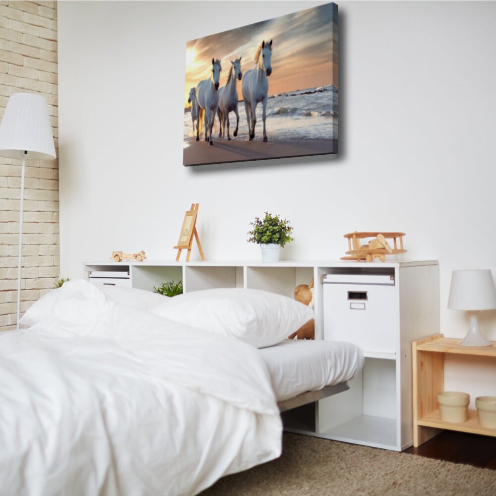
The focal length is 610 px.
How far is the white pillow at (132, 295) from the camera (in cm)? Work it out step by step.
Opposite edges: (97, 285), (166, 299)
Physical size ≈ 29.1 cm
Size in the image = √((166 - 97)² + (299 - 285)²) = 70 px
Depth = focal length × physical size / size in the image = 610 × 29.1 / 70 = 253.6 cm
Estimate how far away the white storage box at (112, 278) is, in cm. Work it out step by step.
Opposite edges: (88, 277), (131, 279)
Physical size ≈ 23.5 cm
Size in the image = √((131 - 88)² + (279 - 277)²) = 43 px
Depth = focal length × physical size / size in the image = 610 × 23.5 / 43 = 333.4 cm
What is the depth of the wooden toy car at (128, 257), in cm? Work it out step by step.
Opposite edges: (111, 256), (146, 256)
Physical size ≈ 19.8 cm
Size in the image = 146 - 111 = 35 px
Depth = focal length × physical size / size in the image = 610 × 19.8 / 35 = 345.1 cm
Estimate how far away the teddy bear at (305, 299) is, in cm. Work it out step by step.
Opposite edges: (301, 283), (301, 339)
Physical size ≈ 25.2 cm
Size in the image = 339 - 283 = 56 px
Depth = focal length × physical size / size in the image = 610 × 25.2 / 56 = 274.5 cm
